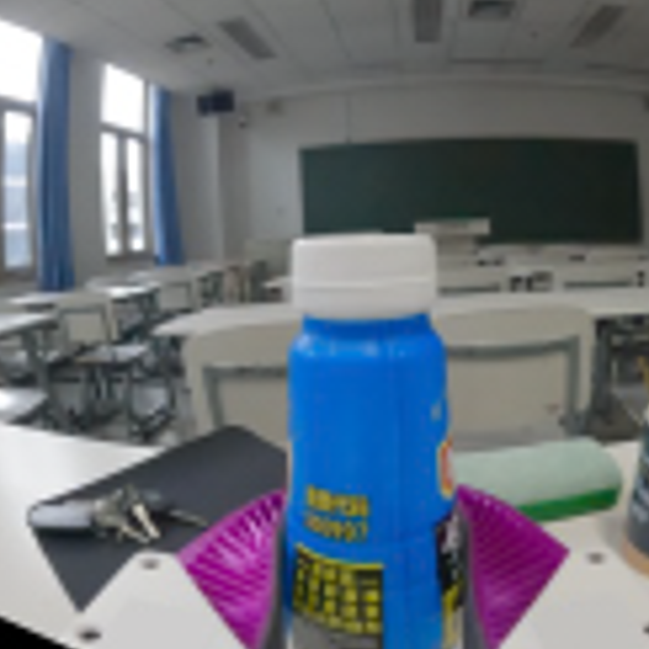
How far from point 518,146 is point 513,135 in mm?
178

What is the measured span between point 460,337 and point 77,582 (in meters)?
0.89

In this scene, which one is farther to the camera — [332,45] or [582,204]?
[582,204]

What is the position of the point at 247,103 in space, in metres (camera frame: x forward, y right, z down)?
(6.061, -1.163, -3.120)

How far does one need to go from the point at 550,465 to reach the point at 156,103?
19.189 feet

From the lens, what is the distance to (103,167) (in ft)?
14.18

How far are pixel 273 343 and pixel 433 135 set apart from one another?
5.80 meters

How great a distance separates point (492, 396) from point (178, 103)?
602.5 centimetres

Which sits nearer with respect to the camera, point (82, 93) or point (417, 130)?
point (82, 93)

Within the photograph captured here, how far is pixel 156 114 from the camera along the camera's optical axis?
4.98 m

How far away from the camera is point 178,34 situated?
367.2 cm

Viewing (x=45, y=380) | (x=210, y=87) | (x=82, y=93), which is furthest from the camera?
(x=210, y=87)

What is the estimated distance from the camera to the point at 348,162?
6018mm

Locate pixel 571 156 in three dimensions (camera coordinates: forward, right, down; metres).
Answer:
(5.608, 3.448, -2.379)

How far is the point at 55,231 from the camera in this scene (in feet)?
11.17

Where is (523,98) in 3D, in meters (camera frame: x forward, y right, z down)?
(5.593, 2.755, -3.212)

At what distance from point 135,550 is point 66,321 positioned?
7.256ft

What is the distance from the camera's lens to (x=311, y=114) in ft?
19.72

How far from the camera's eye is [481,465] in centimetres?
34.7

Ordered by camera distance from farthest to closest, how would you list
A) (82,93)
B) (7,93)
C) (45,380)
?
(82,93)
(7,93)
(45,380)

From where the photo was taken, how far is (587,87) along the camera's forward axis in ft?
17.76

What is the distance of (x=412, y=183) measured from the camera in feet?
19.55

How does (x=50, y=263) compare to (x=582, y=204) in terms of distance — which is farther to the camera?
(x=582, y=204)
